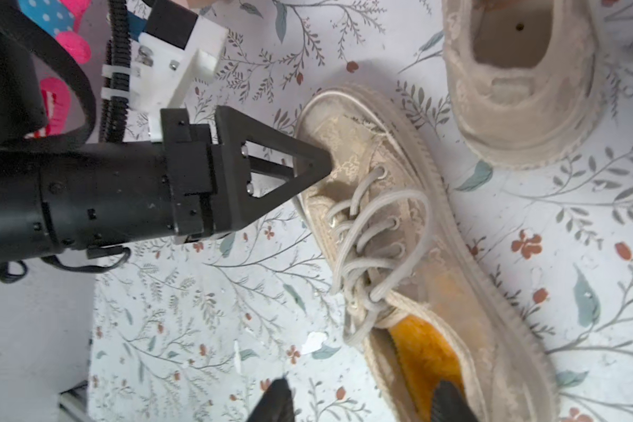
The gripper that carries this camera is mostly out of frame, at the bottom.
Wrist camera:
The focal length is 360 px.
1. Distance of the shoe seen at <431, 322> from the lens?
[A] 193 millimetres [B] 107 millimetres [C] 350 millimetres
A
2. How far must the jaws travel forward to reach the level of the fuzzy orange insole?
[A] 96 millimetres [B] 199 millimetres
A
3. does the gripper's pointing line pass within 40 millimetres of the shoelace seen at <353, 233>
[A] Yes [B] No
A
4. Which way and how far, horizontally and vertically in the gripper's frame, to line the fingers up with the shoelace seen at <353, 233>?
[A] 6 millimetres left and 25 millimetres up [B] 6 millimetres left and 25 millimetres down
B
